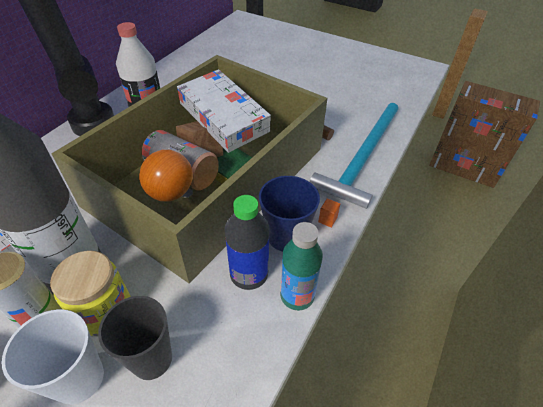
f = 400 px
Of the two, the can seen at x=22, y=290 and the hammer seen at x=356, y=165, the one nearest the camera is the can.
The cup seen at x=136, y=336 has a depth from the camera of 503 mm.
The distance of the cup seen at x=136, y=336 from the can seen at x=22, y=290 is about 142 mm.
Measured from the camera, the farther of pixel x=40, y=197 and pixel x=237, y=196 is pixel x=237, y=196.
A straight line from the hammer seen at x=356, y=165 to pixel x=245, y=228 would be 320 mm long.
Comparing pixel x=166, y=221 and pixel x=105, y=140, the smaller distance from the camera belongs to pixel x=166, y=221.
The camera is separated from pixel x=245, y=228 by 492 mm.
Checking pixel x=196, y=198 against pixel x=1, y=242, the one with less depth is pixel x=1, y=242.
